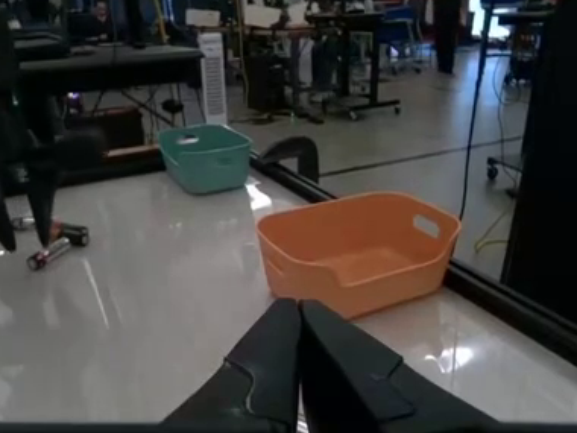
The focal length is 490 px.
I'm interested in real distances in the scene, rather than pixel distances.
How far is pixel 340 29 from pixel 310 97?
0.670 meters

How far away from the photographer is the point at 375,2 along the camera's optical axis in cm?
443.6

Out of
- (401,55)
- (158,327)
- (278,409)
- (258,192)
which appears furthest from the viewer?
(401,55)

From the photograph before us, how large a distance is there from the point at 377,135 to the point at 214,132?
3365 mm

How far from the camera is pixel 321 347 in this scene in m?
0.081

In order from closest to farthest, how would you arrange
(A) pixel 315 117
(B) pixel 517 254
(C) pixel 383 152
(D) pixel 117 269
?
(D) pixel 117 269
(B) pixel 517 254
(C) pixel 383 152
(A) pixel 315 117

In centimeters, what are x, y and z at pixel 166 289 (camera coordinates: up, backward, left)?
(-6.4, -42.4, 10.8)

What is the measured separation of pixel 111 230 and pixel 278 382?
0.516m

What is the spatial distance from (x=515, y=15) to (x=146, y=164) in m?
2.727

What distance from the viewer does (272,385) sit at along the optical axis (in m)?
0.066

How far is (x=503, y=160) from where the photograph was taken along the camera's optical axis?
125.13 inches

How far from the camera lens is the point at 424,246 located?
0.433 metres

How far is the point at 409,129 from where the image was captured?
4096 millimetres

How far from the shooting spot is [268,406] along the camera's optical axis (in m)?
0.059

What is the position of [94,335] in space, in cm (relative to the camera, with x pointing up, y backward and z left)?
(-9.1, -36.2, 14.8)

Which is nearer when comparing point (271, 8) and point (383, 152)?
point (383, 152)

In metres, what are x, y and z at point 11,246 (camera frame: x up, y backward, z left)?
(-0.030, -0.458, 0.271)

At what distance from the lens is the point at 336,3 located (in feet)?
14.440

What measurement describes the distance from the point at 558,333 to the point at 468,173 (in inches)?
117.18

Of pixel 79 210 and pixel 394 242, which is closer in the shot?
pixel 394 242

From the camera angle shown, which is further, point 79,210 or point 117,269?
point 79,210

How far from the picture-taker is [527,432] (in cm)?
3.5
